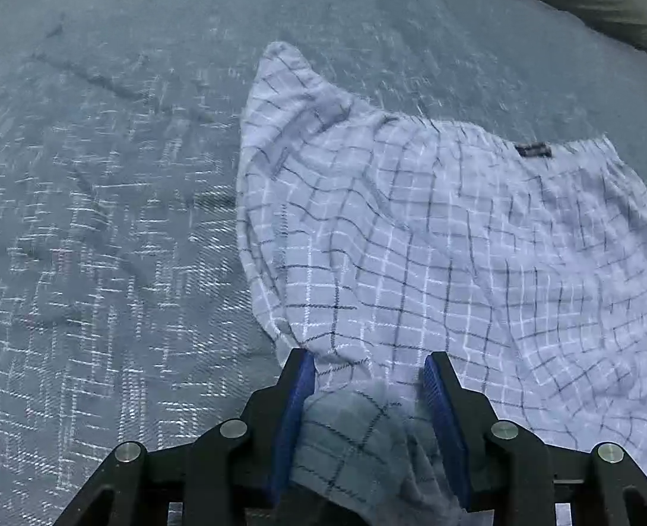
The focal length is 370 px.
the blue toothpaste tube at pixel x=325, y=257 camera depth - not found
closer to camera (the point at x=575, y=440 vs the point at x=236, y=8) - the point at x=575, y=440
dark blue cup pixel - no dark blue cup in this image
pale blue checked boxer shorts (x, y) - x=456, y=238
